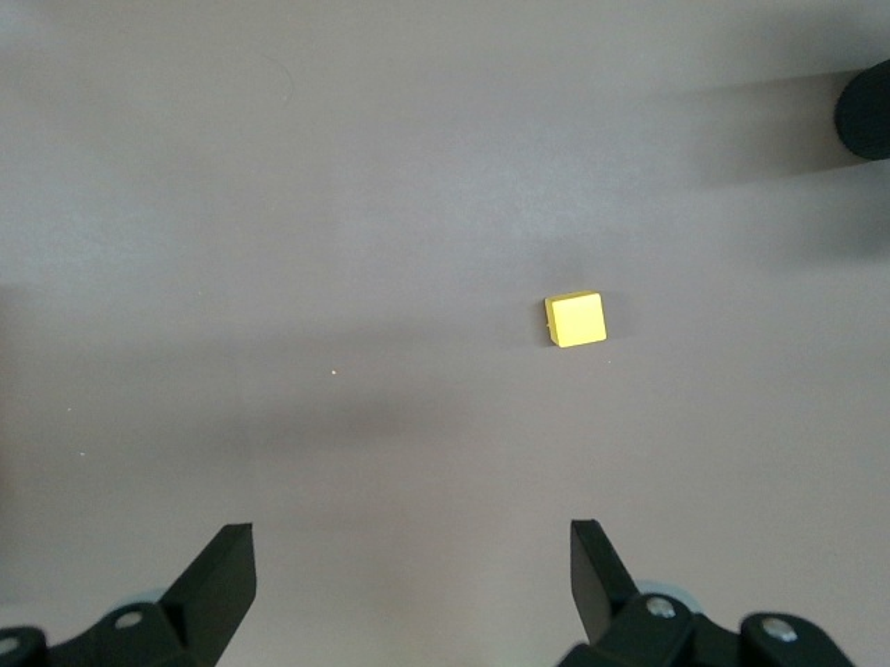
- Gripper needs to face the block @ 576,318. What's the shift across and up/down?
- right 5.6 in, then up 1.3 in
- Going 21 in along the direction the fingers point: short of the block @ 576,318 still? Return a boolean.
- false
